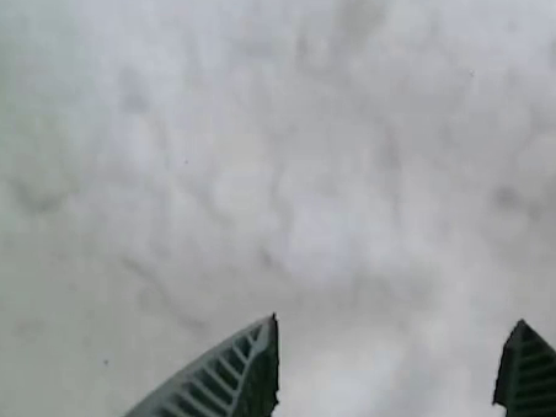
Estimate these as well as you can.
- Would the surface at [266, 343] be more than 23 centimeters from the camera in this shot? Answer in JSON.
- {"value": false}
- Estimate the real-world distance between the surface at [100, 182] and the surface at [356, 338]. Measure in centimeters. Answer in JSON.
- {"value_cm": 7.6}
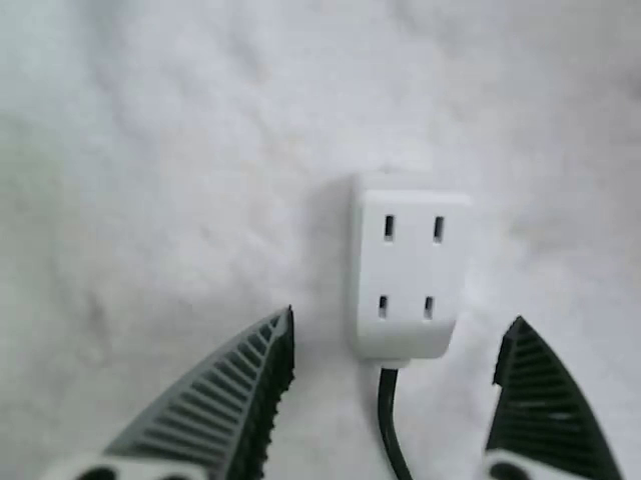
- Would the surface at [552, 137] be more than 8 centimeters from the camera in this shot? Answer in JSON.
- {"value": true}
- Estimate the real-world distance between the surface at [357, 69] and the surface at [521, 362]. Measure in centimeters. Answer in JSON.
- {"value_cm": 7.7}
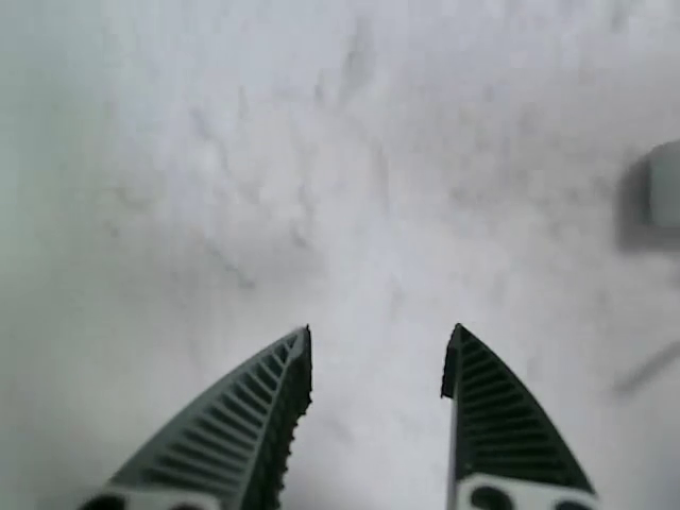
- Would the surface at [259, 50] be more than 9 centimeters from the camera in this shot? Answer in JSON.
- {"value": true}
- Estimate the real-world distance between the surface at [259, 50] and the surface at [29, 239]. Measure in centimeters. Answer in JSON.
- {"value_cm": 11.5}
